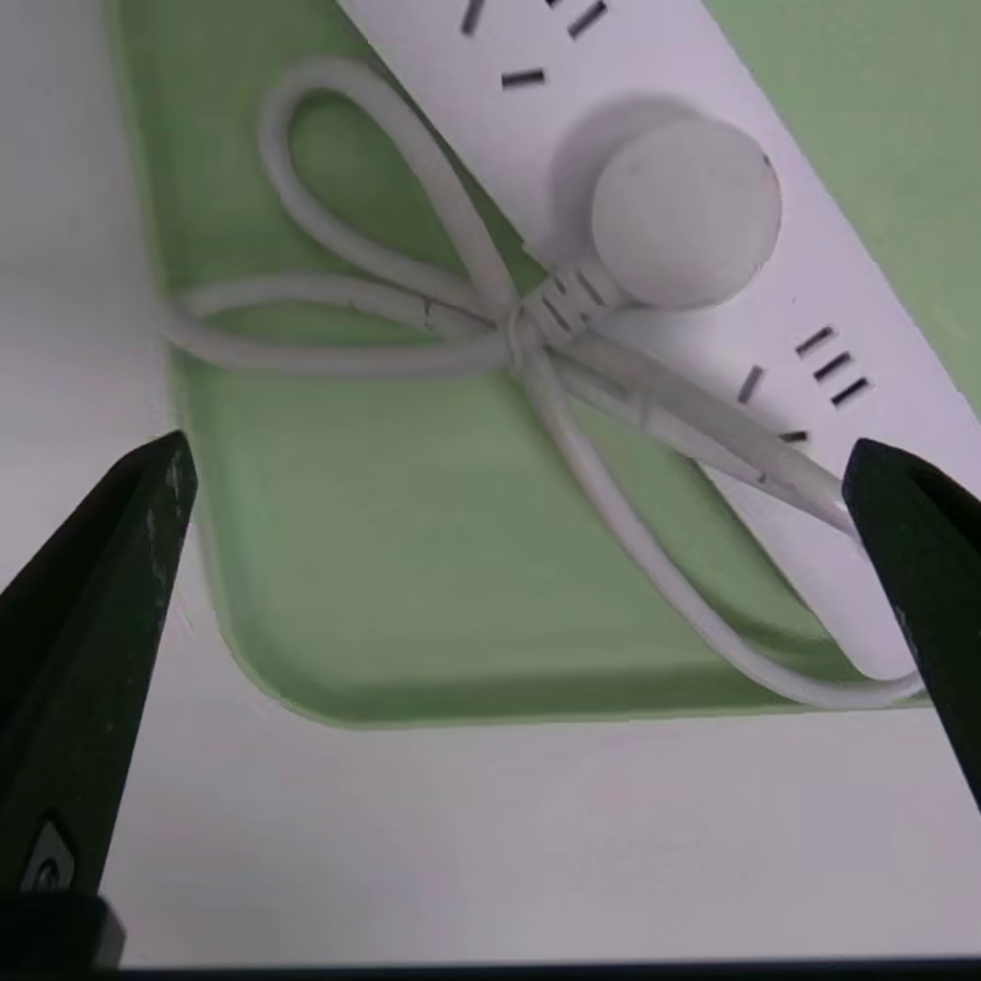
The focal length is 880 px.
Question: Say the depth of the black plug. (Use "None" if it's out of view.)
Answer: None

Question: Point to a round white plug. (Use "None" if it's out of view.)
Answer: (684, 211)

